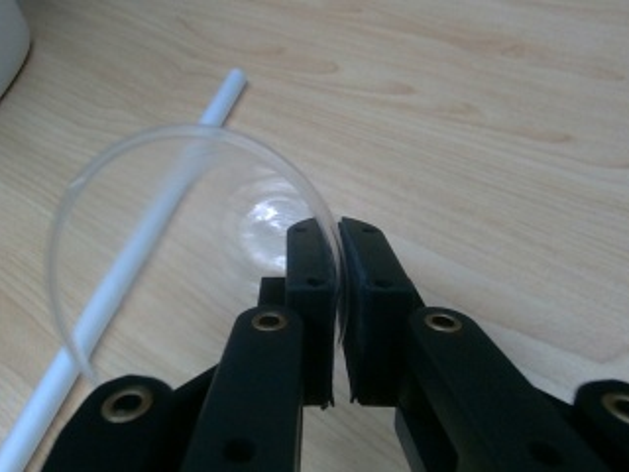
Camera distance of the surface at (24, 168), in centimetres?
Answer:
approximately 23.9cm
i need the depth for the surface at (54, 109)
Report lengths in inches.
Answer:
approximately 10.5in
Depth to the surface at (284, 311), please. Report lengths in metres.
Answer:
approximately 0.075m
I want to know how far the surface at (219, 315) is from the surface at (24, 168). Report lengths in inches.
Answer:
approximately 6.5in
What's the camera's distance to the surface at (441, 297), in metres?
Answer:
approximately 0.179m
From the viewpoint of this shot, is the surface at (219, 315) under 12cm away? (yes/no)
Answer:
no
